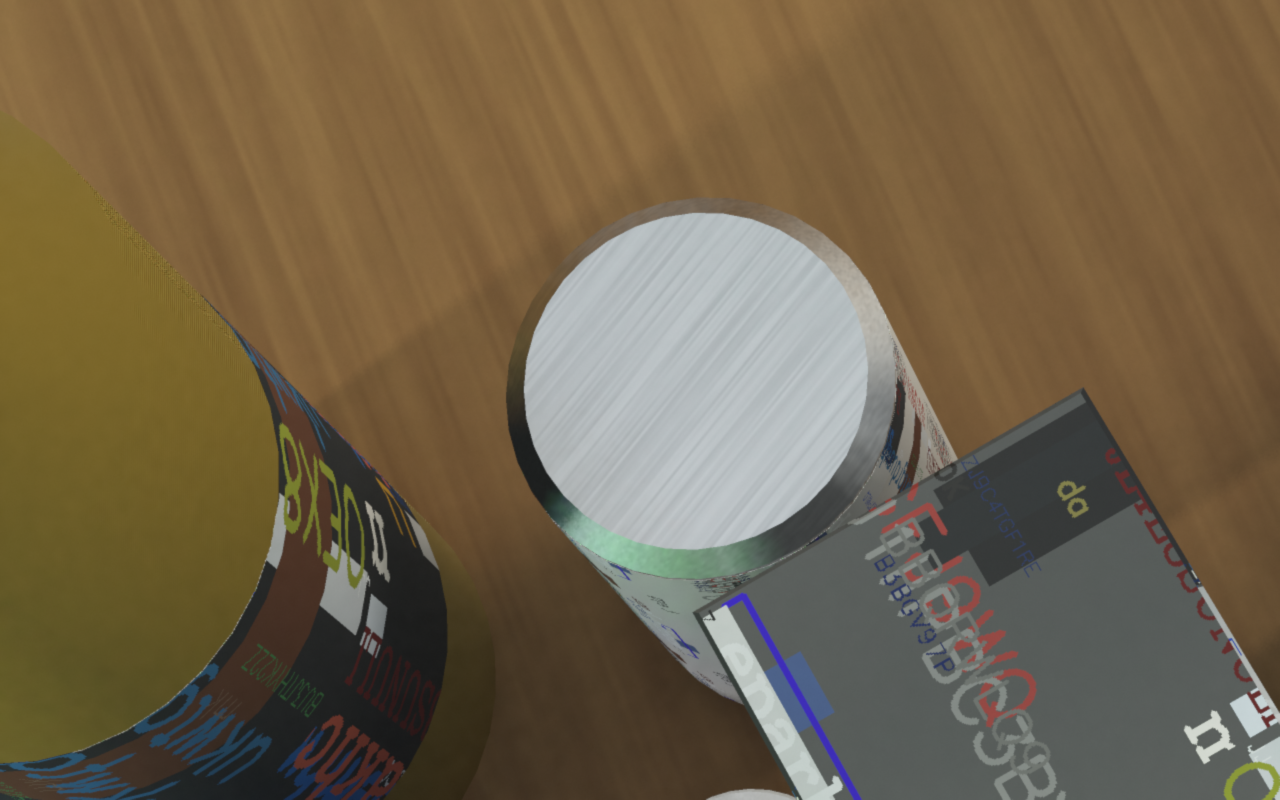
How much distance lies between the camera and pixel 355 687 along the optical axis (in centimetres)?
77.3

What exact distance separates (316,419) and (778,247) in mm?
86

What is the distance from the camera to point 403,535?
2.627 ft

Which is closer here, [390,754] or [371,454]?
[390,754]

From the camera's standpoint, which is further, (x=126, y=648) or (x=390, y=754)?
(x=390, y=754)

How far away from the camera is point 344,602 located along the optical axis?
0.754 metres

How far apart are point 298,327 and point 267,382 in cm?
16.3

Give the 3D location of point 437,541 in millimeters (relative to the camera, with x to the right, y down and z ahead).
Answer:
(-38, 27, 846)

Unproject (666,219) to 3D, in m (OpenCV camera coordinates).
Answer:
(0.004, -0.030, 0.748)

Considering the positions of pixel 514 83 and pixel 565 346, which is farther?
pixel 514 83

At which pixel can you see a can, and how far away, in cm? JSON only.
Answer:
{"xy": [710, 405], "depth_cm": 73.8}

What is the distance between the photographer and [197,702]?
0.717 m

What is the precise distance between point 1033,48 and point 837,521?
0.171m

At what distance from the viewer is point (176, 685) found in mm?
705

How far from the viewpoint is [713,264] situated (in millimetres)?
745

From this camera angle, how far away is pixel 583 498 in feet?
2.422

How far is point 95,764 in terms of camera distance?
0.719m

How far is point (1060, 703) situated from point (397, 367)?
0.289 m
